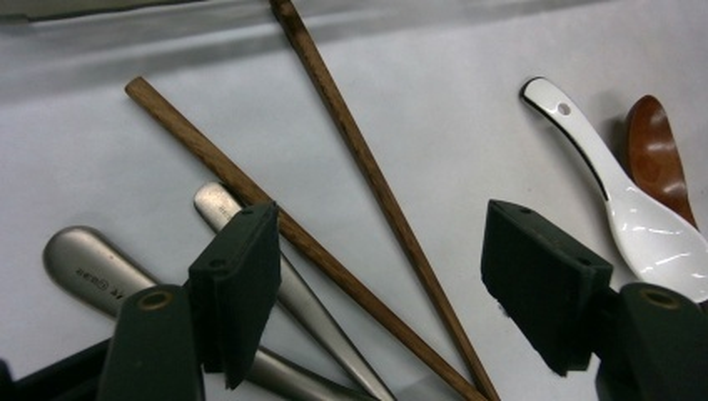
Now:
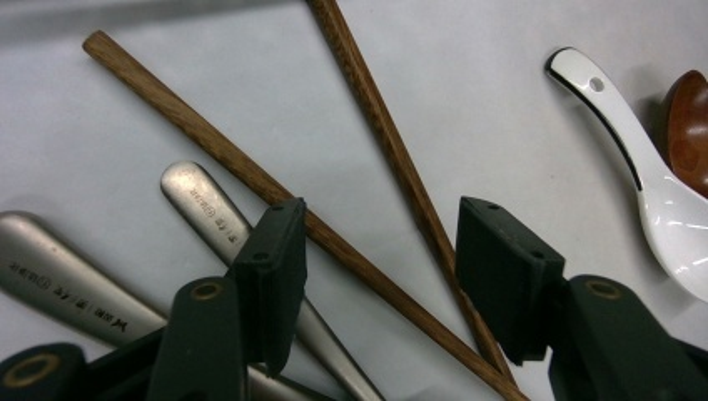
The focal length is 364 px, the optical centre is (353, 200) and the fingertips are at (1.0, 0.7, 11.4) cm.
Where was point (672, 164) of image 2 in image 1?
[634, 177]
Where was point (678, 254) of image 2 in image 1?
[644, 256]
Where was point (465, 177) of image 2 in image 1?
[451, 191]
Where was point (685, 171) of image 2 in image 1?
[648, 182]
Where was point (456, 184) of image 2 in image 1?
[443, 198]
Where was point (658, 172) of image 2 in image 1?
[622, 184]
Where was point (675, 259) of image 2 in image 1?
[641, 261]
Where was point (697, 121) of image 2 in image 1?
[656, 138]
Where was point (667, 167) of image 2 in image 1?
[629, 180]
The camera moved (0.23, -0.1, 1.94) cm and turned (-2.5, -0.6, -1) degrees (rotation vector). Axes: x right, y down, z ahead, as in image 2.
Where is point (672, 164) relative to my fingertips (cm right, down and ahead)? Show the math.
In image 1: (634, 177)
Lens distortion: small
Without the rotation = (634, 177) rotated by (2.5, 0.6, 1) degrees = (642, 166)
Parallax in x = 642 - 672 = -30 px
Pixels from centre = 642 - 353 = 289 px
Depth = (focal length * move right - pixels from centre * move ahead) / parallax = (364 * 0.23 - 289 * 1.94) / (-30) = (83.72 - 560.66) / (-30) = -476.94 / (-30) = 15.9 cm
Right of the camera: about 14.1 cm
Down from the camera: about -1.6 cm
Offset = (right, down, depth) - fingertips = (14.1, -1.6, 15.9) - (1.0, 0.7, 11.4) = (13.1, -2.3, 4.5) cm
If I closed now, would that point be between the fingertips? no
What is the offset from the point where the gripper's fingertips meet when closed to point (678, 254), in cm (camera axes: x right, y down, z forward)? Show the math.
In image 1: (644, 256)
Lens distortion: small
Without the rotation = (644, 256) rotated by (2.5, 0.6, 1) degrees = (648, 245)
Parallax in x = 648 - 678 = -30 px
Pixels from centre = 648 - 353 = 295 px
Depth = (focal length * move right - pixels from centre * move ahead) / parallax = (364 * 0.23 - 295 * 1.94) / (-30) = (83.72 - 572.3) / (-30) = -488.58 / (-30) = 16.3 cm
Right of the camera: about 14.7 cm
Down from the camera: about 2.5 cm
Offset = (right, down, depth) - fingertips = (14.7, 2.5, 16.3) - (1.0, 0.7, 11.4) = (13.7, 1.8, 4.9) cm
If I closed now, would that point be between the fingertips? no
